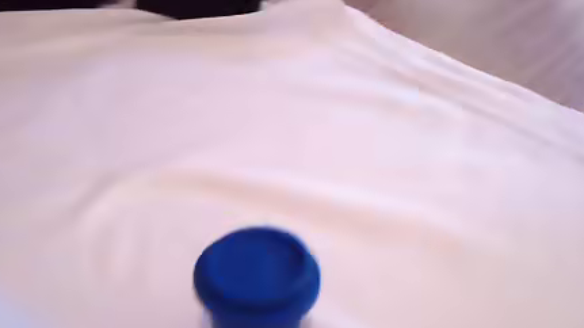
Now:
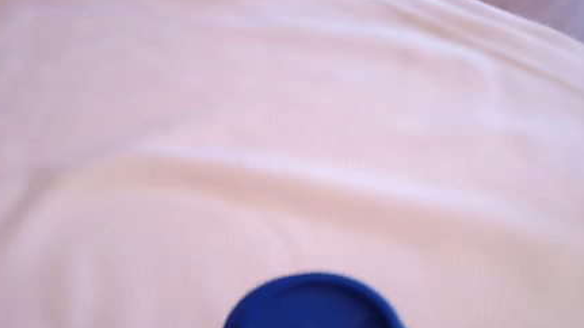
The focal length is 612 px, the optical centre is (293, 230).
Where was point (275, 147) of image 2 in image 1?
[277, 167]
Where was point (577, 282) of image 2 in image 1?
[492, 269]
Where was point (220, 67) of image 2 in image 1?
[244, 110]
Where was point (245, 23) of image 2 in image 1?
[268, 79]
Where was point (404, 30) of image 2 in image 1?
[394, 86]
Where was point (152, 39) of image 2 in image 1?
[195, 90]
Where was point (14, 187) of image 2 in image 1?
[88, 186]
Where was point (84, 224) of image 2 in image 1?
[133, 212]
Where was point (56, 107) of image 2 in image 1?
[121, 135]
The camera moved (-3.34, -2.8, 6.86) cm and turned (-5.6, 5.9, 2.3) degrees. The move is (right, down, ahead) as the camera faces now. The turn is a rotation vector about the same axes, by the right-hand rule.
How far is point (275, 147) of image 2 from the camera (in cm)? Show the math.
Match in image 1: (277, 167)
Lens distortion: small
Without the rotation = (277, 167) rotated by (5.6, -5.9, -2.3) degrees = (209, 107)
Disparity in x = 209 − 275 = -66 px
Pixels from centre = 209 − 293 = -84 px
Depth = (focal length × move right − pixels from centre × move ahead) ÷ disparity = (612 × (-3.34) − (-84) × 6.86) ÷ (-66) = (-2044.08 − (-576.24)) ÷ (-66) = -1467.84 ÷ (-66) = 22.2 cm
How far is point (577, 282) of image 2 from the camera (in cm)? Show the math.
Match in image 1: (492, 269)
Lens distortion: small
Without the rotation = (492, 269) rotated by (5.6, -5.9, -2.3) degrees = (424, 202)
Disparity in x = 424 − 577 = -153 px
Pixels from centre = 424 − 293 = 131 px
Depth = (focal length × move right − pixels from centre × move ahead) ÷ disparity = (612 × (-3.34) − 131 × 6.86) ÷ (-153) = (-2044.08 − 898.66) ÷ (-153) = -2942.74 ÷ (-153) = 19.2 cm
